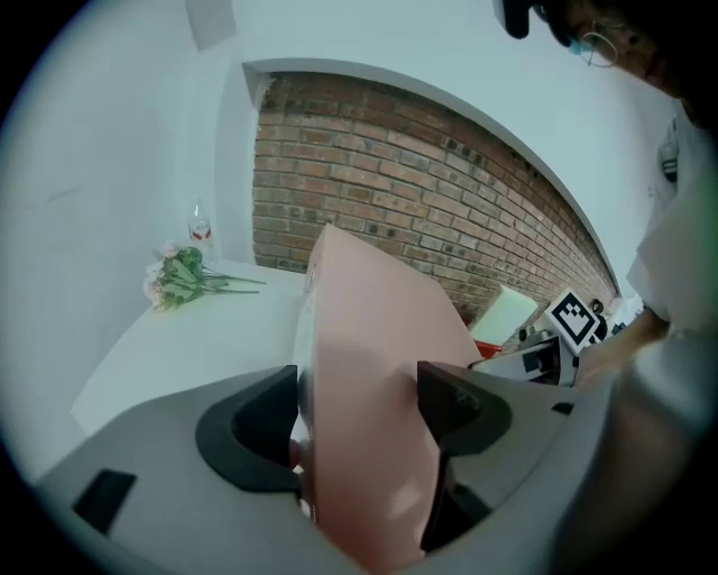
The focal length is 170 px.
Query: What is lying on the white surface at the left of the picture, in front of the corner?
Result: a bunch of flowers
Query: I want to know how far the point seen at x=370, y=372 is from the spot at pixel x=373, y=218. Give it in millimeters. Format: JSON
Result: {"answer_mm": 642}
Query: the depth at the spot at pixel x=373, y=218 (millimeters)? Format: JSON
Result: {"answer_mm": 644}
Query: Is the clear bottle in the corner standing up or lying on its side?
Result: standing upright
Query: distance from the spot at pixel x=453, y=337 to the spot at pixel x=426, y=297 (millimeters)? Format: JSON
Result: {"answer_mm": 42}
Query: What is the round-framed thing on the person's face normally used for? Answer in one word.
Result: seeing
